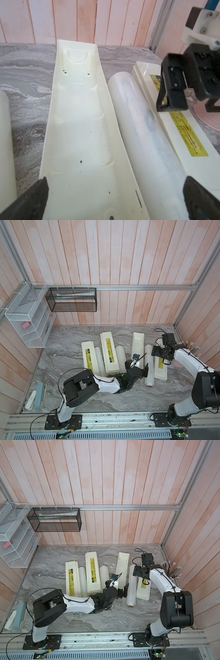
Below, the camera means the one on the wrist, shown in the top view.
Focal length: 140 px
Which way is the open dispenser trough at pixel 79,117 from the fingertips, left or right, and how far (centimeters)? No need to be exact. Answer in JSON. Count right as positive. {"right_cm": -6}
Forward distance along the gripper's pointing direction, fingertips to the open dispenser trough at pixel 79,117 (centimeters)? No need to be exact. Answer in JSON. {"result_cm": 15}
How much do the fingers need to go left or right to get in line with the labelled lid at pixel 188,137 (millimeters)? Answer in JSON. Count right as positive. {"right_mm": 120}
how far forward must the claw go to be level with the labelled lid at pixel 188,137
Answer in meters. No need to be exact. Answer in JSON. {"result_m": 0.12}
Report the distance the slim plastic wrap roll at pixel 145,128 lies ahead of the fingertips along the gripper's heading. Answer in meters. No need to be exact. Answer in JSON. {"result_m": 0.10}
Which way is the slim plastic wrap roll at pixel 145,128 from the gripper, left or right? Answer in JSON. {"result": "right"}
